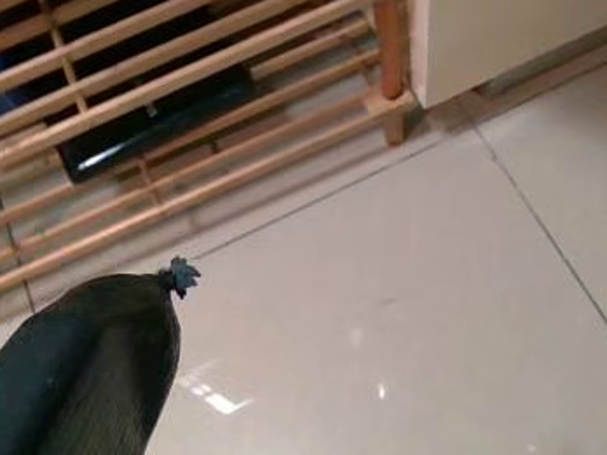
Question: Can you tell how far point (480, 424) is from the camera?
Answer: It's about 71.7 cm away.

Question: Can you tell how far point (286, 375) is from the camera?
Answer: It's about 77.0 cm away.

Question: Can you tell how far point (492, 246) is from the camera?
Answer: It's about 79.5 cm away.

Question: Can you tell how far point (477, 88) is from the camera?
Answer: It's about 87.3 cm away.

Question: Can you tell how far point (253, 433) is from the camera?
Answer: It's about 75.2 cm away.

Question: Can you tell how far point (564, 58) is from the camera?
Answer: It's about 86.9 cm away.

